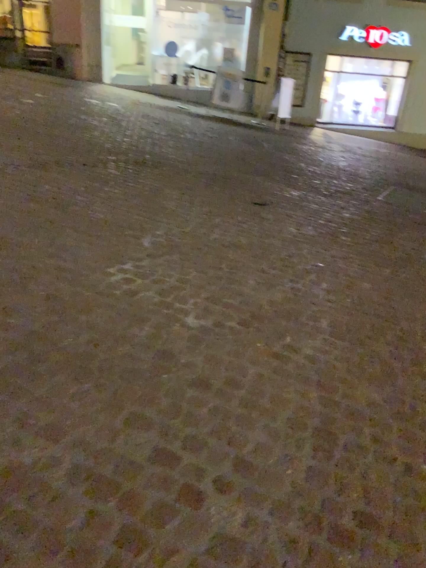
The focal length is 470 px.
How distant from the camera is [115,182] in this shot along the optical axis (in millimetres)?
4469

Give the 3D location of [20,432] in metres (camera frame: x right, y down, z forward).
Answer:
(-0.65, 0.53, 1.59)

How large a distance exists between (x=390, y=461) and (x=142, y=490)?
93cm

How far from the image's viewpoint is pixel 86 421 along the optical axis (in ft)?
5.52

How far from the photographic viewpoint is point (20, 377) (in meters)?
1.83

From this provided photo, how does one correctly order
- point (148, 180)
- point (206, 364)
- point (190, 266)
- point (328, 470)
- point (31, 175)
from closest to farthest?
point (328, 470)
point (206, 364)
point (190, 266)
point (31, 175)
point (148, 180)

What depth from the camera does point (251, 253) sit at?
3.43 m

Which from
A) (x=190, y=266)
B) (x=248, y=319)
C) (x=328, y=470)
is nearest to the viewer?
(x=328, y=470)

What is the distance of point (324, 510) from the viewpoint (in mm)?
1499

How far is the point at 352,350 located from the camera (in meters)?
2.41

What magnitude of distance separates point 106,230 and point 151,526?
7.59 ft

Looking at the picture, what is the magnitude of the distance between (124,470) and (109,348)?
670 mm

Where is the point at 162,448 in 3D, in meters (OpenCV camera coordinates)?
(-0.17, 0.59, 1.62)

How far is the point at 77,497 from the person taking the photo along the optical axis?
1396mm

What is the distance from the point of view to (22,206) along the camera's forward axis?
3.50 metres

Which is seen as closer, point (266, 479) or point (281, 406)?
point (266, 479)

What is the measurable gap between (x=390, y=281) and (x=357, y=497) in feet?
6.93

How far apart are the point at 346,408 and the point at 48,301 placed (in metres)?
1.50

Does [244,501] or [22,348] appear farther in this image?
[22,348]

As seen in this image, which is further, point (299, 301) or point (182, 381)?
point (299, 301)

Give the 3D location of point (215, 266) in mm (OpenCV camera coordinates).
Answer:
(20, -76, 3098)

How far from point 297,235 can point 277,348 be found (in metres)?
1.89

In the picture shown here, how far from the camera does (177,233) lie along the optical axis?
3.54m
